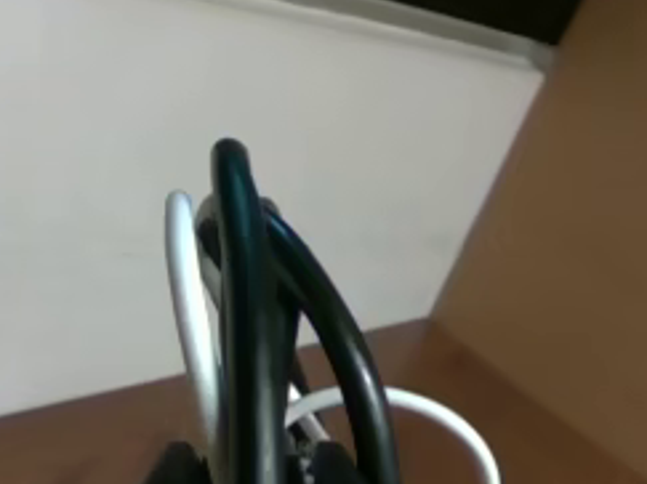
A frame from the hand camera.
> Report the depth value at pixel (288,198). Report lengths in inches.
About 31.7 inches
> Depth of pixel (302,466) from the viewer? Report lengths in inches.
About 3.4 inches
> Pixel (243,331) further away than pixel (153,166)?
Nope
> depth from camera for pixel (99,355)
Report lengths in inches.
About 28.5 inches
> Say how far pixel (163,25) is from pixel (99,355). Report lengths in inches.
About 11.5 inches
